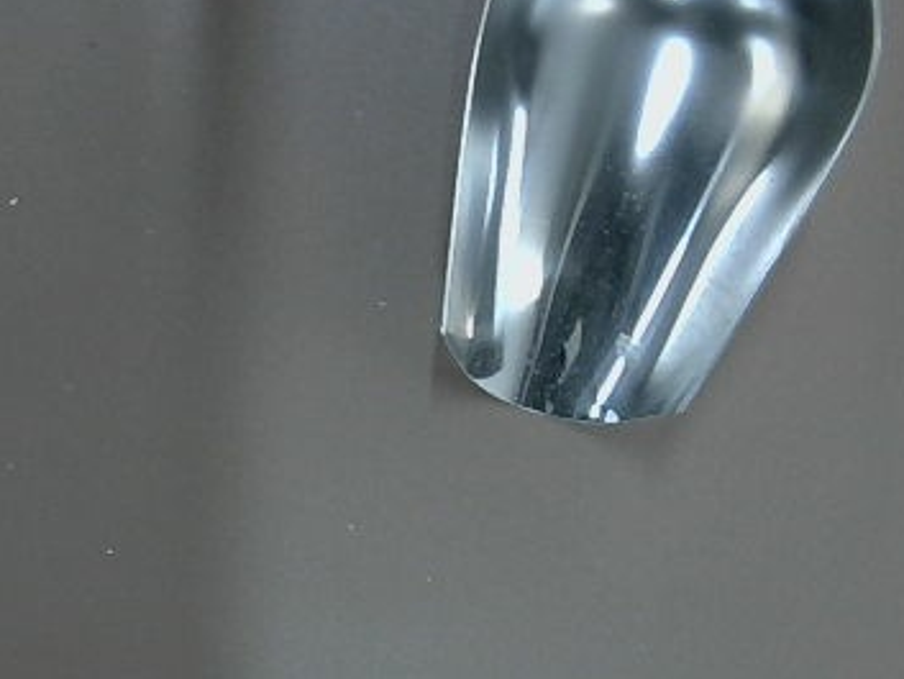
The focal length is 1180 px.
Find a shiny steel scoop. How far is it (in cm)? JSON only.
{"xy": [659, 139], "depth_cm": 30.4}
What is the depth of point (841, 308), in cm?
33.2
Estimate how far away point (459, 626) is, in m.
0.337
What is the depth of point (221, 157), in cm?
33.5
